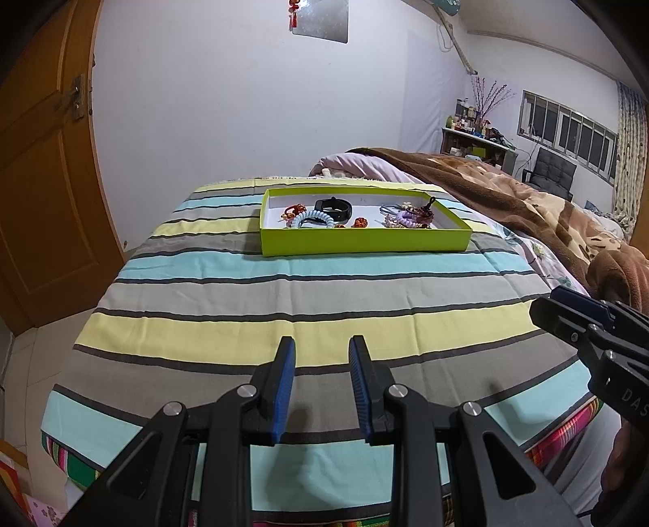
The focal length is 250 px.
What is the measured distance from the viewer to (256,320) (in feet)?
0.661

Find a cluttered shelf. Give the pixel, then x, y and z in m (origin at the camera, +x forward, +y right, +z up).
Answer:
[475, 134], at (1.834, 1.553, 1.447)

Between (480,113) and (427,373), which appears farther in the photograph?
(480,113)

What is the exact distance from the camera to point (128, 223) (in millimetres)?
1006

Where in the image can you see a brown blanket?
[507,191]

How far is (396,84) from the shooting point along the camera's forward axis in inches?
55.13

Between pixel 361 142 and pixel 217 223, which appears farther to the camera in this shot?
pixel 361 142

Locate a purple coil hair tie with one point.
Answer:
(409, 217)

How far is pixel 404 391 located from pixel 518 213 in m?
0.860

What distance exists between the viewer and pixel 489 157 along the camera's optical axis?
1824mm

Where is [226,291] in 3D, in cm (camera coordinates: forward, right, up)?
(22.7, -9.0, -1.2)

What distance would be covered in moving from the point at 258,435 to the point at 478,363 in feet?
0.596

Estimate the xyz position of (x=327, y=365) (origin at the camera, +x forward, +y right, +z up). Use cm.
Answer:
(17.0, 0.5, -6.2)

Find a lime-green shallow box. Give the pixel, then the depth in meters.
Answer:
(365, 240), 0.275 meters

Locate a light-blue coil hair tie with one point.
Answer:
[314,219]

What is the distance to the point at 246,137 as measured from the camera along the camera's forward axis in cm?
113.7

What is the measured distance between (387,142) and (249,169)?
1107 millimetres

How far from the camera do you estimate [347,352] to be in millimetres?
180

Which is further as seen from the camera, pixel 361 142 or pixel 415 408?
pixel 361 142

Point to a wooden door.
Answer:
[36,183]

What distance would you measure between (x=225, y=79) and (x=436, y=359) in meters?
1.388

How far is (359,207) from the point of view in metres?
0.398

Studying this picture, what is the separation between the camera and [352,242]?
0.275 metres
